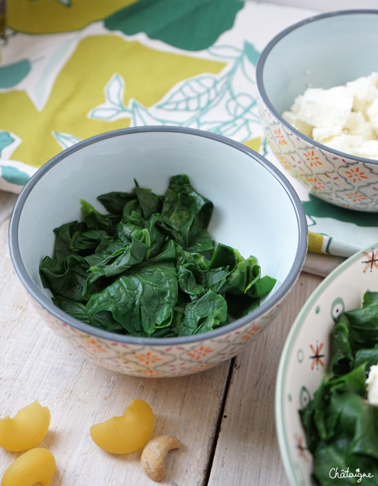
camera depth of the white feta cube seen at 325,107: 17 inches
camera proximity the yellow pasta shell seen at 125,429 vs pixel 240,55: The yellow pasta shell seen at 125,429
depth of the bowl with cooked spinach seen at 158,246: 15 inches
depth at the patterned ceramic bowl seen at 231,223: 16 inches
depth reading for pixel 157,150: 16 inches
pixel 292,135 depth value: 15 inches
